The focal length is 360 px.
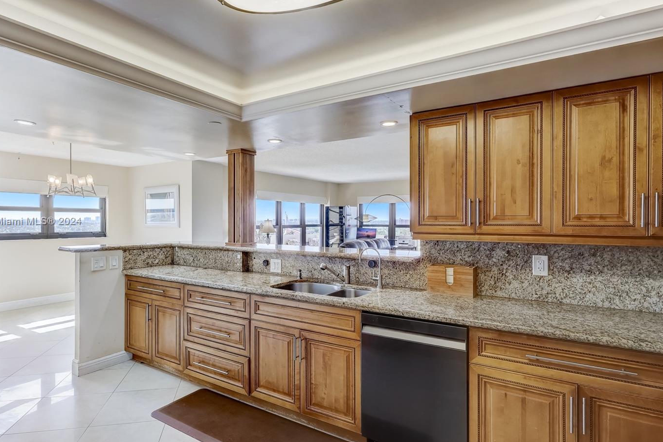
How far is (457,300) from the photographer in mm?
2309

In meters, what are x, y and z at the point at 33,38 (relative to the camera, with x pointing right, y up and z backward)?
(-1.41, 0.86, -1.65)

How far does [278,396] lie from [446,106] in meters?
2.26

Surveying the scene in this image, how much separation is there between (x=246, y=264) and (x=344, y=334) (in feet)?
5.18

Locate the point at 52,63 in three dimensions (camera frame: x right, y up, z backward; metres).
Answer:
(-1.40, 0.79, -1.76)

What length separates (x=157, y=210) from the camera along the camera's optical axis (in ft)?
20.2

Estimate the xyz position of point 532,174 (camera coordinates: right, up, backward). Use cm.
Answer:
(116, 27, -215)

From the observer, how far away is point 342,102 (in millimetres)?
2327

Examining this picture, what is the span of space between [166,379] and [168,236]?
10.9ft

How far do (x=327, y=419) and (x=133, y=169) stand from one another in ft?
19.7

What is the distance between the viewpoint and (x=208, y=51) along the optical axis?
2155mm

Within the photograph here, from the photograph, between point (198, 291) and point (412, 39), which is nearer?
point (412, 39)

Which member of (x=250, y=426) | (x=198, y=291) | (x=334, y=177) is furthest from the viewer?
(x=334, y=177)

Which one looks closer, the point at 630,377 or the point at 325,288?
the point at 630,377

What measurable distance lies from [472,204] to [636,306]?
3.44ft

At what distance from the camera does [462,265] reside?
2.56 metres

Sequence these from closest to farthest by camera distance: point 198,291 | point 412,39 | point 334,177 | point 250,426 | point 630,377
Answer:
point 630,377 → point 412,39 → point 250,426 → point 198,291 → point 334,177

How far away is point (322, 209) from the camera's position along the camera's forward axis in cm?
1020

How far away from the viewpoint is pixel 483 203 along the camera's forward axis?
2.27 m

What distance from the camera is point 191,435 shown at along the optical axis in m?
2.32

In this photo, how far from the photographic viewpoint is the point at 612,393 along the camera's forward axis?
5.41ft

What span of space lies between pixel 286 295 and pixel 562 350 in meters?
1.56

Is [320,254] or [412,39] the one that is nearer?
[412,39]
